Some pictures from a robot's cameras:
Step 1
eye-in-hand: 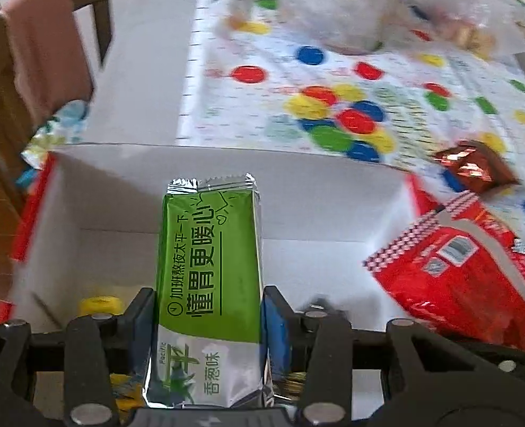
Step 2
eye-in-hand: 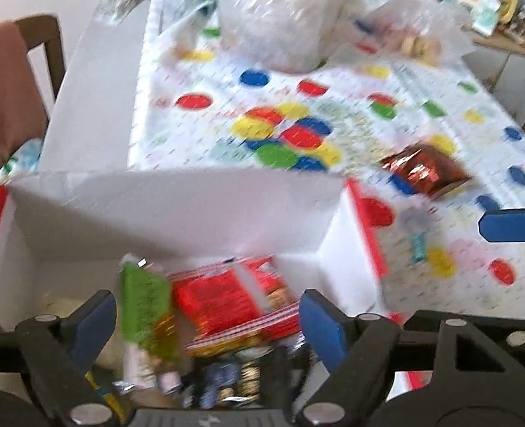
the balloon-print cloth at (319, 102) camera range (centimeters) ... 56.1
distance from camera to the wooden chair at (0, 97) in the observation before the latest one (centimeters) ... 54.0
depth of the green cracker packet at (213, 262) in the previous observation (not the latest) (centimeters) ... 14.6
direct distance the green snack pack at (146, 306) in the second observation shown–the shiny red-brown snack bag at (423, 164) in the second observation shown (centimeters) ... 34.5
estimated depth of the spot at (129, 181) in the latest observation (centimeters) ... 28.3
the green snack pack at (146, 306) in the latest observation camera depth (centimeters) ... 29.1
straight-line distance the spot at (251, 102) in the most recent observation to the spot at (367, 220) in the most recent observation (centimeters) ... 30.9
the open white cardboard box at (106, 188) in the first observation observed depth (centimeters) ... 29.3
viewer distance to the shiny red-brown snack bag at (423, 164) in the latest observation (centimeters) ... 44.5
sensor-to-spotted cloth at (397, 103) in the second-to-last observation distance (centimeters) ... 51.9
